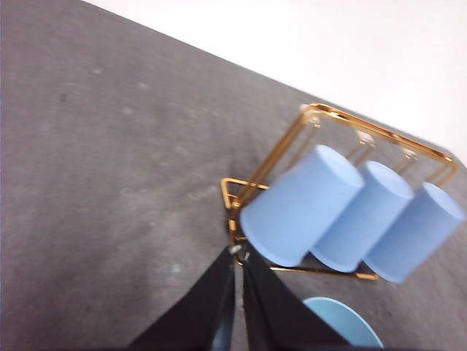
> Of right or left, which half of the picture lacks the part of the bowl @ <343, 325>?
left
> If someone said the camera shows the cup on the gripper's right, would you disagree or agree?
agree
